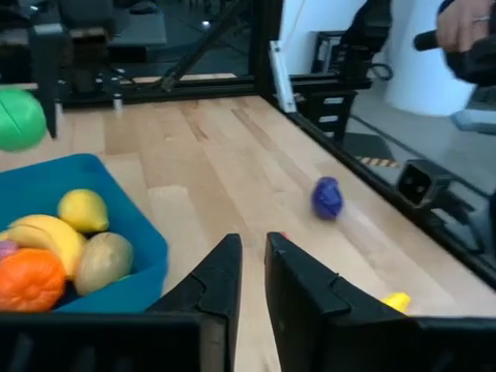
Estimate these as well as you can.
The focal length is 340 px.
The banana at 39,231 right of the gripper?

No.

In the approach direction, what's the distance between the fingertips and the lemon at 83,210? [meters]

0.186 meters.

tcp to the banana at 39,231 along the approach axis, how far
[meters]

0.161 meters.

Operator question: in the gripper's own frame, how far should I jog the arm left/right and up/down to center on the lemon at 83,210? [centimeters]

Left 14.0 centimeters and down 6.7 centimeters.

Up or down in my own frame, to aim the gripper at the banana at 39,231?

Down.

